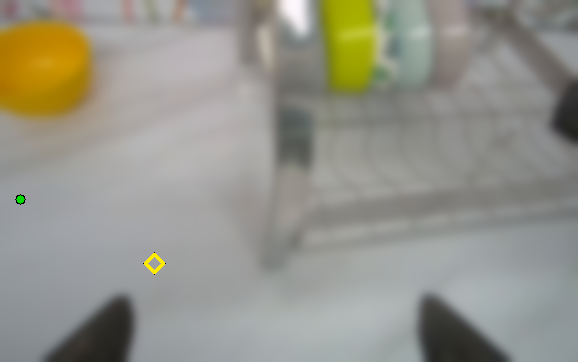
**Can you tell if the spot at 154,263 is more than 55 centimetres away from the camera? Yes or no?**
no

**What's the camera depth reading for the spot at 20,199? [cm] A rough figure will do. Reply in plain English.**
From the viewpoint of this photo, the spot at 20,199 is 27 centimetres away.

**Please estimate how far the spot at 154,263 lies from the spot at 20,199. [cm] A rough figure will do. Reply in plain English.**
The vector from the spot at 154,263 to the spot at 20,199 has a length of 15 centimetres.

